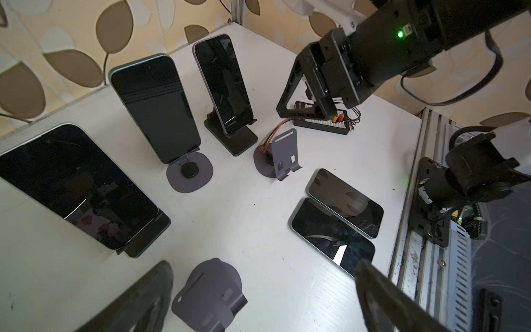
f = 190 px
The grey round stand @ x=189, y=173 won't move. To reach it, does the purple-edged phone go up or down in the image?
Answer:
down
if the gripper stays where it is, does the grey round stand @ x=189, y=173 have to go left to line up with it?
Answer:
no
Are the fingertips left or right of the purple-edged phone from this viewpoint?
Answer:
right
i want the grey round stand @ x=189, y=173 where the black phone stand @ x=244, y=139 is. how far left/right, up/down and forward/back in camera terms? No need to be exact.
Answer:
10 cm right, 7 cm up, 6 cm forward
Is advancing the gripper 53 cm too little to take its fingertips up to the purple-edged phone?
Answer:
no
